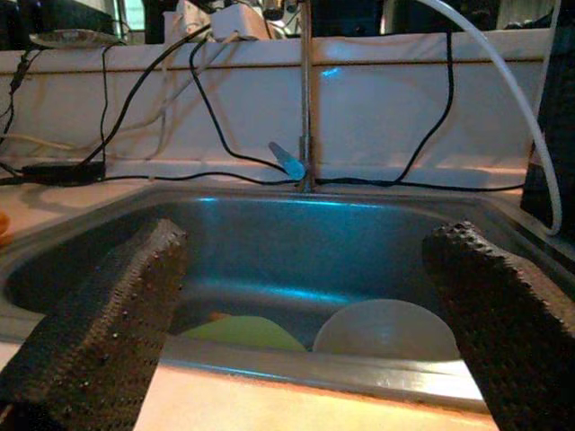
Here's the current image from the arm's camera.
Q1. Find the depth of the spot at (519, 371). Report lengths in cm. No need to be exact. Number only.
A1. 7

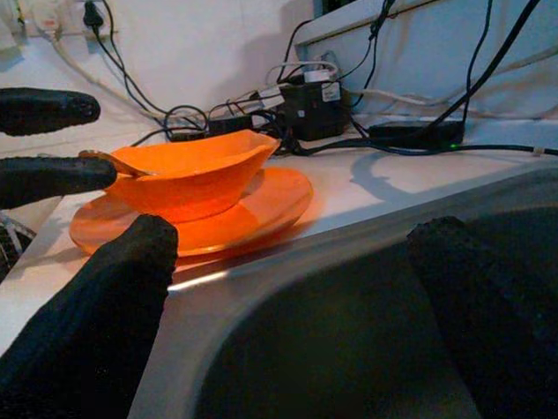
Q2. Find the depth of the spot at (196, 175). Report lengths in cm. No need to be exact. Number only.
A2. 25

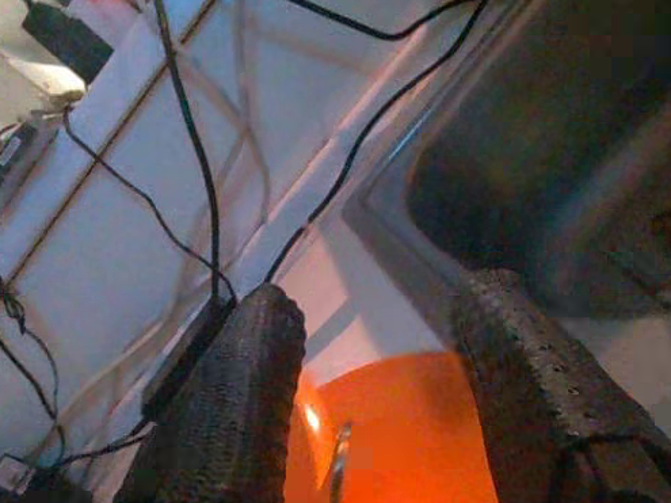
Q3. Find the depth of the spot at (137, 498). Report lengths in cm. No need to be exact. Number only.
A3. 6

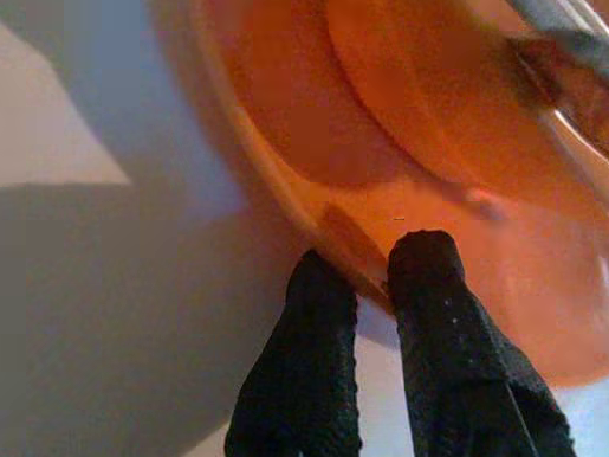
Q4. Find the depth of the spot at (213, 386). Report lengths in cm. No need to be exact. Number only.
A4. 9

